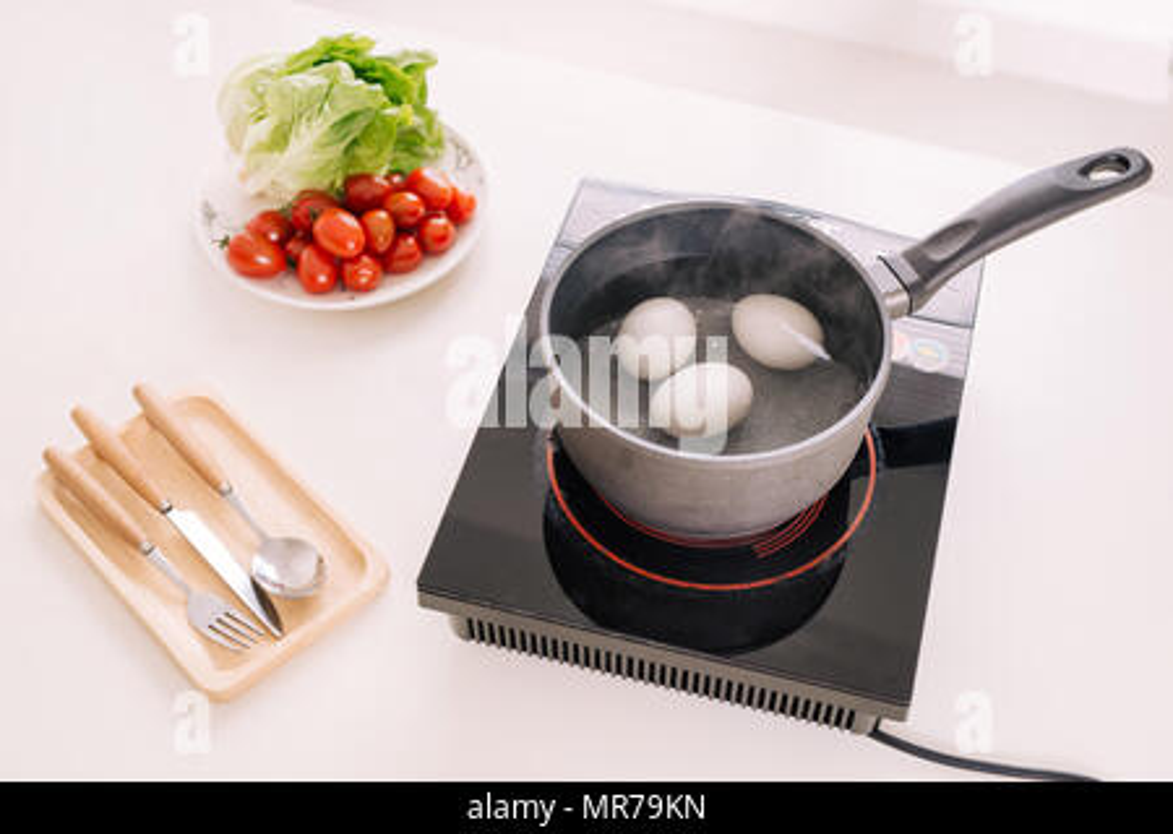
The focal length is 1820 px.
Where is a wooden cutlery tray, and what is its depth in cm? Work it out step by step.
Pixel: (194, 493)
Edges: (74, 457), (342, 618)
Size in the image = √((342 - 74)² + (618 - 457)²) = 313 px
Physical size ≈ 18.4 cm
Distance = focal length × physical size / size in the image = 1820 × 18.4 / 313 = 107.0 cm
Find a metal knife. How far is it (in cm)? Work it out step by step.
Pixel: (178, 519)
Edges: (74, 410), (280, 634)
Size in the image = √((280 - 74)² + (634 - 410)²) = 304 px
Physical size ≈ 17.6 cm
Distance = focal length × physical size / size in the image = 1820 × 17.6 / 304 = 105.4 cm
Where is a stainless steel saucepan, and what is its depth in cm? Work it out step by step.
Pixel: (801, 400)
Edges: (566, 446), (1140, 155)
Size in the image = √((1140 - 566)² + (446 - 155)²) = 644 px
Physical size ≈ 34.7 cm
Distance = focal length × physical size / size in the image = 1820 × 34.7 / 644 = 98.1 cm
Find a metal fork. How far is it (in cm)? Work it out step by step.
Pixel: (134, 535)
Edges: (48, 449), (246, 647)
Size in the image = √((246 - 48)² + (647 - 449)²) = 280 px
Physical size ≈ 15.8 cm
Distance = focal length × physical size / size in the image = 1820 × 15.8 / 280 = 102.7 cm
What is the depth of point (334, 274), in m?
1.196
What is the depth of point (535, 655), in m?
1.039
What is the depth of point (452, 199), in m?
1.230
